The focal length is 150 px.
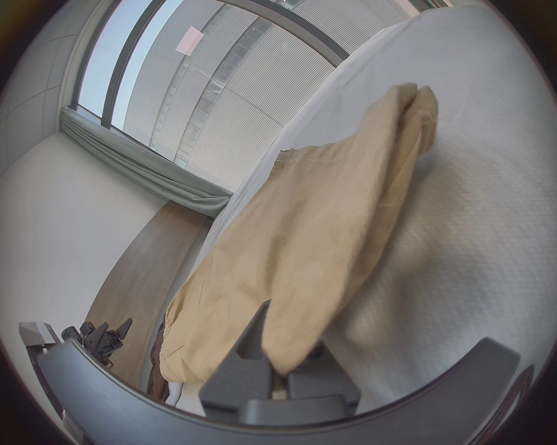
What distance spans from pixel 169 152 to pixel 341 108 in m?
1.424

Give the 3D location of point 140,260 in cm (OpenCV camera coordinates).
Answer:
(-89.3, 24.2, 75.0)

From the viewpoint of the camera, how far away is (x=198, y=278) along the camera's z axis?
0.243 metres

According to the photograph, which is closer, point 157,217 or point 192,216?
point 157,217

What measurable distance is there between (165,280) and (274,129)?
1267mm

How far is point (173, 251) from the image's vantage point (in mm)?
945

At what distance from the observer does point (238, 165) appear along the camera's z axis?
114.3 centimetres

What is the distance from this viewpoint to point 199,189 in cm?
113.5

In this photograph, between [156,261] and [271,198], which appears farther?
[156,261]

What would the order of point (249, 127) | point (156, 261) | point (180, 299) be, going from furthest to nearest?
point (249, 127), point (156, 261), point (180, 299)

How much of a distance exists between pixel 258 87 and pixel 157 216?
47.94 inches

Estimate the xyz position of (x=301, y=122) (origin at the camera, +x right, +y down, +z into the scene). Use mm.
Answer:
(71, -298, 393)

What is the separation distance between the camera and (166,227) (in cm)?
100.9

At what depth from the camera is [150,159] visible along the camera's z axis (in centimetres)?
91.7

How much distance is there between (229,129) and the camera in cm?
97.6

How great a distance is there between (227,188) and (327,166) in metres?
1.270

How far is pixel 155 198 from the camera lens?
1.105m

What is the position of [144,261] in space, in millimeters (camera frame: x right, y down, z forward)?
(-866, 248, 765)

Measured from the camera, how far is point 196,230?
3.841ft

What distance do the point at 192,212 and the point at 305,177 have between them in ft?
4.491

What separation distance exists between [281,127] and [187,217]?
3.460 feet

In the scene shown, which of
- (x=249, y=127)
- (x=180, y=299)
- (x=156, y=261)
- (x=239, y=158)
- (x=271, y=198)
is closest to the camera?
(x=271, y=198)

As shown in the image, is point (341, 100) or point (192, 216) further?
point (192, 216)
